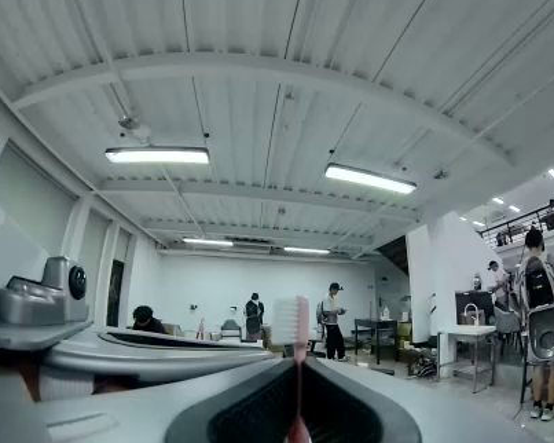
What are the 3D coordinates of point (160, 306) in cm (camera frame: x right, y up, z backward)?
(-298.7, -199.2, -464.1)

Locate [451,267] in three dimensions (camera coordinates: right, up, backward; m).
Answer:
(2.926, -0.669, -2.710)

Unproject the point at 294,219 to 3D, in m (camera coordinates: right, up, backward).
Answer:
(0.366, 0.048, -4.315)

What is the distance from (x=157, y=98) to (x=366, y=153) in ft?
7.54

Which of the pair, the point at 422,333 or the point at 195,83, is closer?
the point at 195,83

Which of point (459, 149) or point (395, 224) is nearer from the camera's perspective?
point (459, 149)

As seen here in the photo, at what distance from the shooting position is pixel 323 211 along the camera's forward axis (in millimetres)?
3877

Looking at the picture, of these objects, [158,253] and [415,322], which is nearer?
[415,322]

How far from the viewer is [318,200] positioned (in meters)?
3.31

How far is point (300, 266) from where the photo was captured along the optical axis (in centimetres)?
506.8

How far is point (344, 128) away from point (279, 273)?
3.75 m

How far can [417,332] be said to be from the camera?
309.4 centimetres

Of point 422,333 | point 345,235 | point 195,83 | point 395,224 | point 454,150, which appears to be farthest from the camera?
point 345,235

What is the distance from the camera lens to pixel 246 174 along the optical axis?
300.6cm

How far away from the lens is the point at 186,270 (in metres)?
4.98

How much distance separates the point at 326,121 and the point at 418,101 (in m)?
0.90

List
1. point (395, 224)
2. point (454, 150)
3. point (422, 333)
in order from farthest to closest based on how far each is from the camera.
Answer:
point (395, 224)
point (422, 333)
point (454, 150)

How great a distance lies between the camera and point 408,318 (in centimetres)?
393.6

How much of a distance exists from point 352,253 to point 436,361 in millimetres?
3110

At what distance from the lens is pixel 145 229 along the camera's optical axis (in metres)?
4.51

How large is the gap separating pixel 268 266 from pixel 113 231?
3.53m

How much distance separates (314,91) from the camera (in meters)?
1.73

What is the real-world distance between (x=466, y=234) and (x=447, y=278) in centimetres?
162.9
